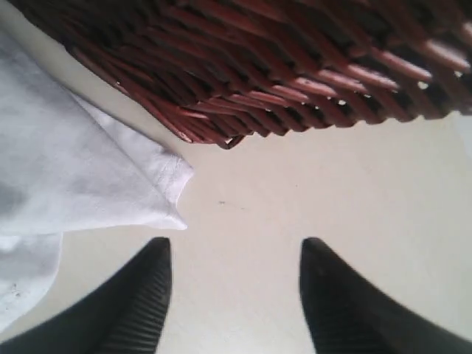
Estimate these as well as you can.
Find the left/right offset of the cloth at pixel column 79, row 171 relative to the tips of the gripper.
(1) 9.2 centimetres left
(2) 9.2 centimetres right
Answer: 1
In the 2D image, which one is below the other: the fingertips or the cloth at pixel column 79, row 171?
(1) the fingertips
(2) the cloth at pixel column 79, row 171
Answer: 1
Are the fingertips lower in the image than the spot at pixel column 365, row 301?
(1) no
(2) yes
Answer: 1
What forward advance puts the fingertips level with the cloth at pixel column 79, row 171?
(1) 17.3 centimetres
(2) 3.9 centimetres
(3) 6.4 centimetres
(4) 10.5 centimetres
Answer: 4
